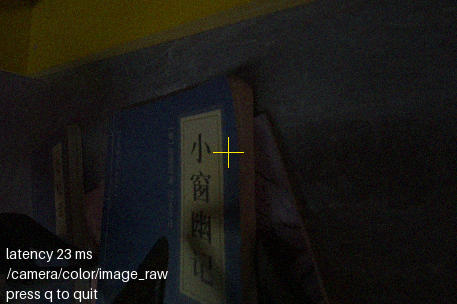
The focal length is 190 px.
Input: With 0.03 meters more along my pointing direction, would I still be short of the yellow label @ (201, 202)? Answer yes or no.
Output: no
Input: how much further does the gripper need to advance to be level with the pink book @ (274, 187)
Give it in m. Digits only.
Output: 0.01
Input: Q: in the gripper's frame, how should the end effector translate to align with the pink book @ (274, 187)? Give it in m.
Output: 0.03 to the right / 0.03 up
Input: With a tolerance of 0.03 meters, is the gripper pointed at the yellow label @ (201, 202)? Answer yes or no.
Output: yes
